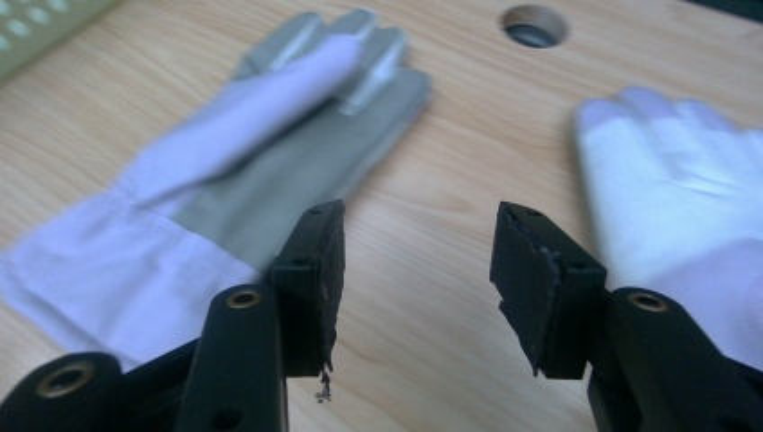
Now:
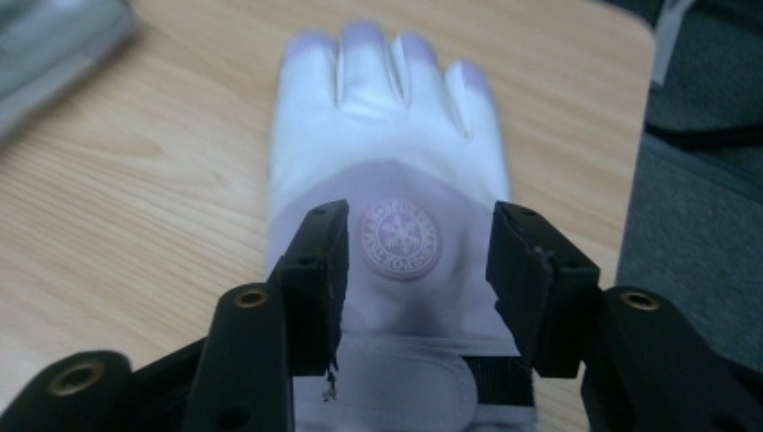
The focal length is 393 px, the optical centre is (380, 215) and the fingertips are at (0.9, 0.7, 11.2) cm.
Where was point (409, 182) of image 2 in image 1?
out of view
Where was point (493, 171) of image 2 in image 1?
out of view
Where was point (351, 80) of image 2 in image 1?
[677, 155]
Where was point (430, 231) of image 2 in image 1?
out of view
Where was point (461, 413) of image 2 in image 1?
out of view
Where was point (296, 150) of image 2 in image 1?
[642, 222]
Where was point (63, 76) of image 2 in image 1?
[390, 140]
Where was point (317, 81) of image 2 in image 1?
[637, 153]
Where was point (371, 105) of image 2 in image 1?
[714, 183]
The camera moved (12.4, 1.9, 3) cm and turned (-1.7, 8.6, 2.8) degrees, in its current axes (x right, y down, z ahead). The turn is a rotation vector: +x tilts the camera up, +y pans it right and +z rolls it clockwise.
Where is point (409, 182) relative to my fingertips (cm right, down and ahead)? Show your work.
Match in image 1: out of view, so can't triangulate
Depth: about 15.0 cm
Right of the camera = (x - centre x) * depth / focal length = (409 - 380) * 15.0 / 393 = 1.1 cm
Down from the camera = (y - centre y) * depth / focal length = (182 - 215) * 15.0 / 393 = -1.3 cm
Offset = (right, down, depth) - fingertips = (1.1, -1.3, 15.0) - (0.9, 0.7, 11.2) = (0.2, -2.0, 3.8) cm
Between the fingers? no
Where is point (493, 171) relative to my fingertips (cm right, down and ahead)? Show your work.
Match in image 1: out of view, so can't triangulate
Depth: about 17.1 cm
Right of the camera = (x - centre x) * depth / focal length = (493 - 380) * 17.1 / 393 = 4.9 cm
Down from the camera = (y - centre y) * depth / focal length = (171 - 215) * 17.1 / 393 = -1.9 cm
Offset = (right, down, depth) - fingertips = (4.9, -1.9, 17.1) - (0.9, 0.7, 11.2) = (4.0, -2.6, 5.9) cm
Between the fingers? no
